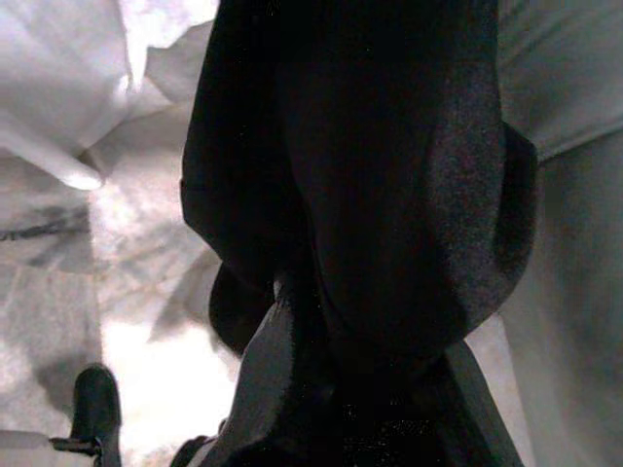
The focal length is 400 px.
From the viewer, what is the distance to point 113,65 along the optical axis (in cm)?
66.6

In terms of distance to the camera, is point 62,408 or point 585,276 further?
point 62,408

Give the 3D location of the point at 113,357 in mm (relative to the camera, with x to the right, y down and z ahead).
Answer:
(-324, 209, 644)

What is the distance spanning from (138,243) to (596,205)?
642mm

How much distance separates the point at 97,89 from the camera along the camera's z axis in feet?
2.15

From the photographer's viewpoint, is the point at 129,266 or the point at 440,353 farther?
the point at 129,266

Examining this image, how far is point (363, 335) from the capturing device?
61 millimetres

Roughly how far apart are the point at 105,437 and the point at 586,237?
0.64 m

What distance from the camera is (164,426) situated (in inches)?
24.34

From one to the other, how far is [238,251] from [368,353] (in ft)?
0.16

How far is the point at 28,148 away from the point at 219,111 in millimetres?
631

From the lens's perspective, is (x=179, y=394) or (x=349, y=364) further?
(x=179, y=394)

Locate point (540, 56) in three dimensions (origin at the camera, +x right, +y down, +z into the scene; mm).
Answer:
(179, -135, 308)

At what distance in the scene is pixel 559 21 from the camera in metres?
0.29

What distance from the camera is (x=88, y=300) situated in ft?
2.18

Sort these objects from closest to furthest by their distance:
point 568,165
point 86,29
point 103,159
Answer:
point 568,165
point 86,29
point 103,159

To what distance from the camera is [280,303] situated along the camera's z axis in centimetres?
7.3

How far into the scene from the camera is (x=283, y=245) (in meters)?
0.09

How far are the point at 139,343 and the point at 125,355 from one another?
1.16 inches

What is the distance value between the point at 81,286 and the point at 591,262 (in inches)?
28.09

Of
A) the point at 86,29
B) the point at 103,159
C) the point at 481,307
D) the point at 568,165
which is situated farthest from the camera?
the point at 103,159

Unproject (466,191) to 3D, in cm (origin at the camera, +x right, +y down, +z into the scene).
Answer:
(2.2, -0.5, 5.6)

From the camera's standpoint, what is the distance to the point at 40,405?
0.64 m
